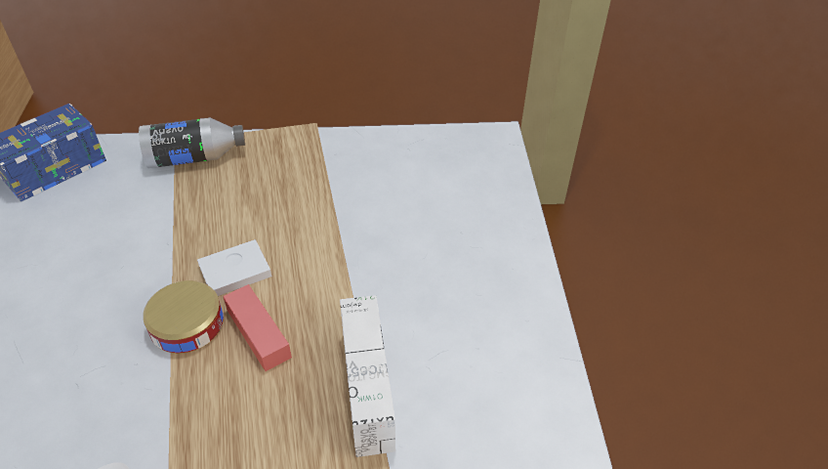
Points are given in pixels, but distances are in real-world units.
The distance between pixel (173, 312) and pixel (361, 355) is 9.2in.
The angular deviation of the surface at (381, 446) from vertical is 0 deg.
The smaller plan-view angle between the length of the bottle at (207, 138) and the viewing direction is 77 deg.
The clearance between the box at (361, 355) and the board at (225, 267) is 5.1in.
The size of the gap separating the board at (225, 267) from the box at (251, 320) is 0.9in.
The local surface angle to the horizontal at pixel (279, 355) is 89 deg.
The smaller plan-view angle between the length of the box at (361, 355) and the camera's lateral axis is 81 deg.
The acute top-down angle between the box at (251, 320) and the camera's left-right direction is 55 deg.
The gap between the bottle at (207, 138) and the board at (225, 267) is 6.9in.
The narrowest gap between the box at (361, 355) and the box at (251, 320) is 2.4in.
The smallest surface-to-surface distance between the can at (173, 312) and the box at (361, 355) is 5.6in.
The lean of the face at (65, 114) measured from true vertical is 90 deg.
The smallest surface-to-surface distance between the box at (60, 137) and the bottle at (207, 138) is 2.5in.
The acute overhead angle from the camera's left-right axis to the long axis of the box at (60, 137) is 44 deg.
